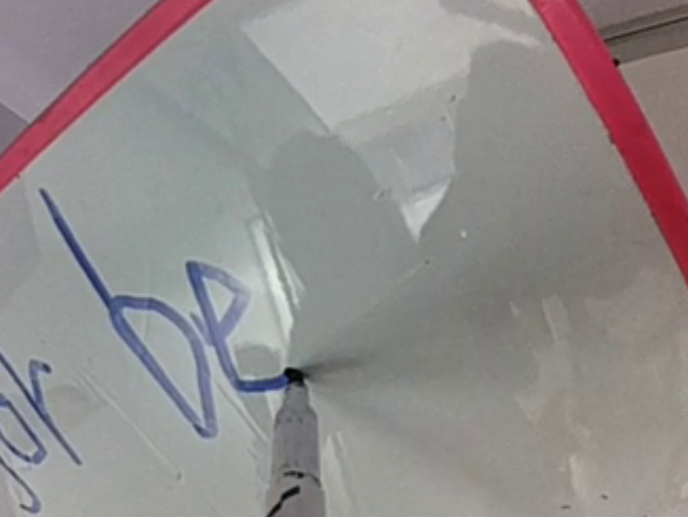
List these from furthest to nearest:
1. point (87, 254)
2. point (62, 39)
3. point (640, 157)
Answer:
point (62, 39) > point (87, 254) > point (640, 157)

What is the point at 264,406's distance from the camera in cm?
15.9

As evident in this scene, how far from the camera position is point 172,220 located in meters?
0.142

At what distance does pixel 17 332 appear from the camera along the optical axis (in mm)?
175

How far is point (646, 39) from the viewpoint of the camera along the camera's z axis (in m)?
0.420

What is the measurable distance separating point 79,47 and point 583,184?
2.222ft

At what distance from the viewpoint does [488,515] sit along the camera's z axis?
0.154 m

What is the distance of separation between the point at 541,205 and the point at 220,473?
106 mm

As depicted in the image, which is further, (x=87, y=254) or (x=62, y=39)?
(x=62, y=39)

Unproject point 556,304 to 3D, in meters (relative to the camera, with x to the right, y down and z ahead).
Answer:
(0.037, 0.008, 0.125)

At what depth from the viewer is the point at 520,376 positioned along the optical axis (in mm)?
135

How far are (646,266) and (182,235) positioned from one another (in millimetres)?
88

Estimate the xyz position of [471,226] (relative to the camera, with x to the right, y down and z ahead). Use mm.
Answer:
(22, -5, 123)

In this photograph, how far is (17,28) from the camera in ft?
2.233

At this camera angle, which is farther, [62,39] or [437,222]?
[62,39]

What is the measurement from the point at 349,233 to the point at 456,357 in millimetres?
32

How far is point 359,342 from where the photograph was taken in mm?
142

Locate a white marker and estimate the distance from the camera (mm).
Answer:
(292,505), 109 mm
